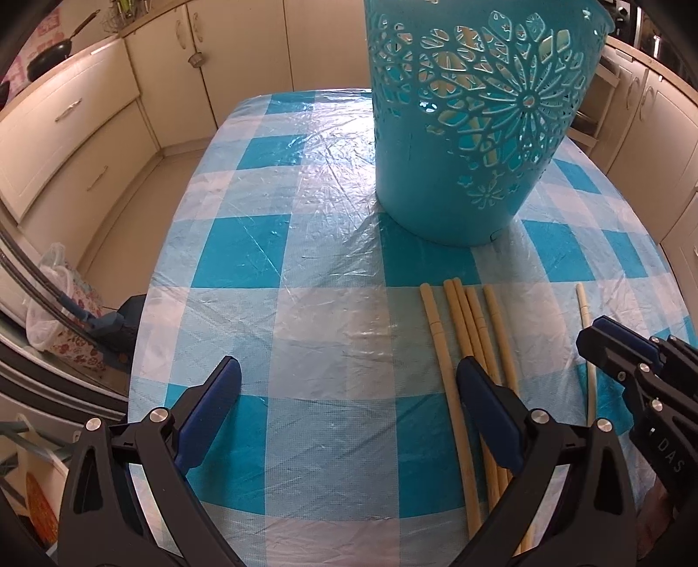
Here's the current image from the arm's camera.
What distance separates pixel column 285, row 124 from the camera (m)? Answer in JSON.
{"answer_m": 0.233}
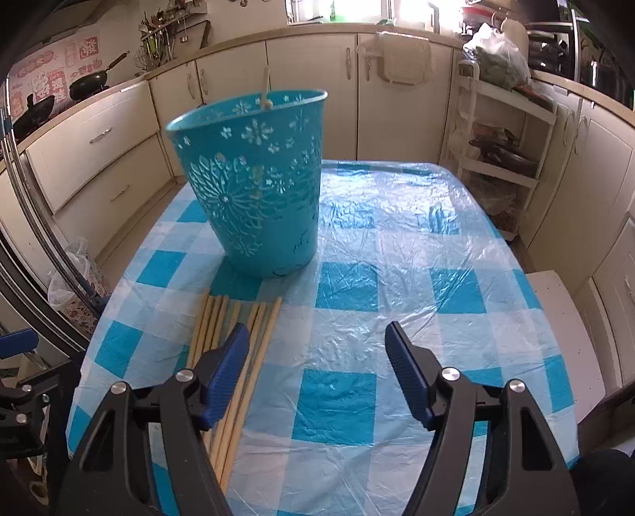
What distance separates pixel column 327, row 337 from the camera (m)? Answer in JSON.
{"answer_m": 0.189}
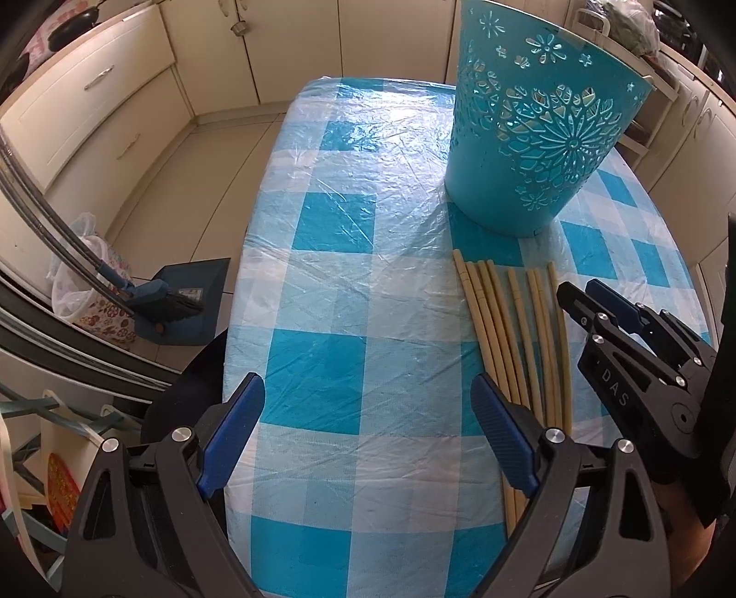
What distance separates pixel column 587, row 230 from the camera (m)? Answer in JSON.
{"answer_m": 0.198}
